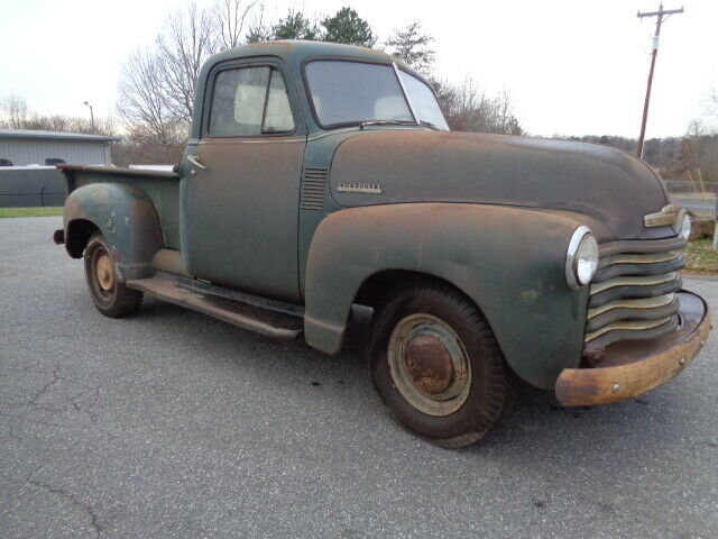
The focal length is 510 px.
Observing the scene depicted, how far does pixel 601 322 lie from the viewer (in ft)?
7.26

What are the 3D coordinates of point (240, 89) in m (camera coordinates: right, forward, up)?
(-0.82, 3.55, 1.25)

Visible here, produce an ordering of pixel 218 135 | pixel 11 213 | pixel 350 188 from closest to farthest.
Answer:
pixel 350 188, pixel 218 135, pixel 11 213

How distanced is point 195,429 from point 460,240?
5.70 feet

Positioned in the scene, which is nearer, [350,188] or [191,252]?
[350,188]

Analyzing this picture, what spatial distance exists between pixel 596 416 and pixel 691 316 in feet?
2.47

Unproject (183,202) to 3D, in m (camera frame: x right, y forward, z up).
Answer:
(-1.31, 3.80, 0.50)

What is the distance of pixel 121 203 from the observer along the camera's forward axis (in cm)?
430

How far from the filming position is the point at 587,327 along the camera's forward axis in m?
2.15

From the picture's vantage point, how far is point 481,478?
7.70 ft

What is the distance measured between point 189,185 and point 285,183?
3.19ft

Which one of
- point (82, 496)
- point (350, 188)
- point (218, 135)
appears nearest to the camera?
point (82, 496)

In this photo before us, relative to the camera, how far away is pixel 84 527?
202 cm

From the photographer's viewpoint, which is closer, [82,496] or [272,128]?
[82,496]

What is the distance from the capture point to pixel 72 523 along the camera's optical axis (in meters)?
2.04

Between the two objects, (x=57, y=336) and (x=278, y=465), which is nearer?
(x=278, y=465)

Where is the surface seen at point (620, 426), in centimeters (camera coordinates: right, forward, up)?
(144, 279, -86)

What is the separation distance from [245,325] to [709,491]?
253 centimetres

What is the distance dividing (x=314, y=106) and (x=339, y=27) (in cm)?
2326

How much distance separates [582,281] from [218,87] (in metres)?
2.87

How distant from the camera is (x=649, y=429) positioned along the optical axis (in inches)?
109

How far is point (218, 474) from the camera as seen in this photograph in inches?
93.1

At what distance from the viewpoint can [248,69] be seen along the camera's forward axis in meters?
3.48
